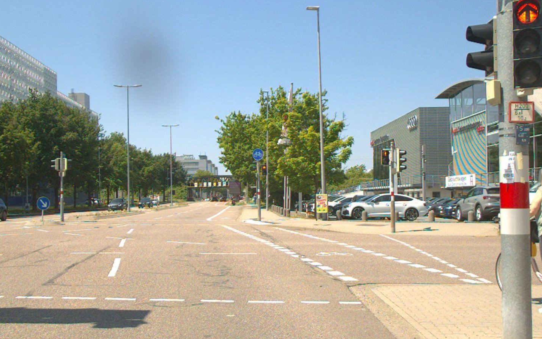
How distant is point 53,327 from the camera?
662 cm

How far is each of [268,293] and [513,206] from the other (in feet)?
13.6

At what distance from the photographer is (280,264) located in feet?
41.1

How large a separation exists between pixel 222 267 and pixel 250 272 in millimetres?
899

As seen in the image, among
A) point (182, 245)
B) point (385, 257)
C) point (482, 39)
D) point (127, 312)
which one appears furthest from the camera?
point (182, 245)

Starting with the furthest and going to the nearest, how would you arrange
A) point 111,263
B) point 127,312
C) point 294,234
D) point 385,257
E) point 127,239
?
point 294,234 → point 127,239 → point 385,257 → point 111,263 → point 127,312

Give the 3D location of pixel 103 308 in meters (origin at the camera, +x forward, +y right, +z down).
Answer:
(7.73, -2.15, 1.71)

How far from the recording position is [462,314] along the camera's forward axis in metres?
7.50

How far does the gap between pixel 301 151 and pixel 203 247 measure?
1876 cm

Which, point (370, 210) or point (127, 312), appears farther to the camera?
point (370, 210)

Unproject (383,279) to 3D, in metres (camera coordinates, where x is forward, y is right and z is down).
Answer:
(10.53, 1.94, 1.80)

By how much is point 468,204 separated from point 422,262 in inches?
701

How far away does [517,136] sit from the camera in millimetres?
49311

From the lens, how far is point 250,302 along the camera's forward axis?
827cm

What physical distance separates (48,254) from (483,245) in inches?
450

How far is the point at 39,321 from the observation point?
6903 mm

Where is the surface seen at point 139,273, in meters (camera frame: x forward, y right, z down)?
(11.13, -2.41, 1.81)

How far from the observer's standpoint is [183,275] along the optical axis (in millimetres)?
10796

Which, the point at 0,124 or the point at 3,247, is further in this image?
the point at 0,124

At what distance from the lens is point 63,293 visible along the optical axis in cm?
887

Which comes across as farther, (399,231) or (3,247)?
(399,231)

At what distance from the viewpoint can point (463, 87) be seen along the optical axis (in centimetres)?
6110

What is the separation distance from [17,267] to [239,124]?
55.0 meters
